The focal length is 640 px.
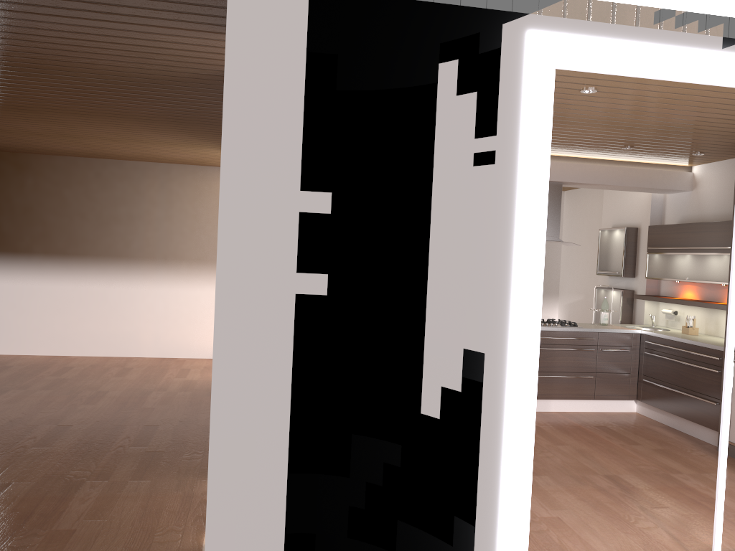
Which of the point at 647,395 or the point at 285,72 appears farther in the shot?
the point at 647,395

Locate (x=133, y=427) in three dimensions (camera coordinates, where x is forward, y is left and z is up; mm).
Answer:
(5404, 1989, -1295)

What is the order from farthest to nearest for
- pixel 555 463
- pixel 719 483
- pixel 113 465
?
pixel 555 463, pixel 113 465, pixel 719 483

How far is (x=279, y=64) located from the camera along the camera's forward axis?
8.98ft

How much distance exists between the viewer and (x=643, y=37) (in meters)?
3.02

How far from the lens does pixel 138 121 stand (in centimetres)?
592

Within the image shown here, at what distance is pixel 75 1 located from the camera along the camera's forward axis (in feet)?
9.98

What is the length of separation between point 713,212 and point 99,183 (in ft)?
24.7

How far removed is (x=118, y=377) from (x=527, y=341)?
19.0ft

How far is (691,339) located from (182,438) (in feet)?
15.6

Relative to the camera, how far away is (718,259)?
6.06 m

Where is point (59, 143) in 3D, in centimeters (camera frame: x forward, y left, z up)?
(750, 363, 155)

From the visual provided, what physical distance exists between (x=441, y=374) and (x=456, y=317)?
27 centimetres

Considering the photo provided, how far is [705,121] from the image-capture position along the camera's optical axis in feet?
15.9

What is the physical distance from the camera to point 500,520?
9.81 feet

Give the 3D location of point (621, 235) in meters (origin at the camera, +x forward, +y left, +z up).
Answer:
(7.69, -3.06, 0.48)

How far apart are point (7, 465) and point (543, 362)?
4.87 m

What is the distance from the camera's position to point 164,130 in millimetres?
6335

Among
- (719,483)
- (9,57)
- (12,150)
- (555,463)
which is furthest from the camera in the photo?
(12,150)

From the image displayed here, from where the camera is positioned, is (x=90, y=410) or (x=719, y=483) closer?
(x=719, y=483)

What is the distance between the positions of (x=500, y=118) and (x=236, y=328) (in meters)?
1.52

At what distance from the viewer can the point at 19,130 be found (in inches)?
264

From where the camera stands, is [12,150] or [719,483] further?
[12,150]
